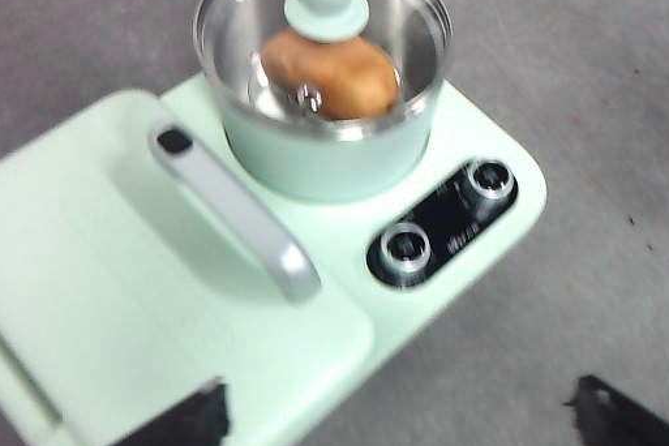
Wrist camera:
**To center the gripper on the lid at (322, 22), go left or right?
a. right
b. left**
b

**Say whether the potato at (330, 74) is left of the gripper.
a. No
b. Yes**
b

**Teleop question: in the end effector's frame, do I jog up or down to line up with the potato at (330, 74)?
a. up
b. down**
a

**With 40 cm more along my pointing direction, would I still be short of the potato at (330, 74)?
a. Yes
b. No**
b

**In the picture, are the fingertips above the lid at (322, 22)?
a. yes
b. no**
b

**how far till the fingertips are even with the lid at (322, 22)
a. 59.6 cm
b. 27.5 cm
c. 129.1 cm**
b

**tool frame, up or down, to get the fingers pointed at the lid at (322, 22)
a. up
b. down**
a

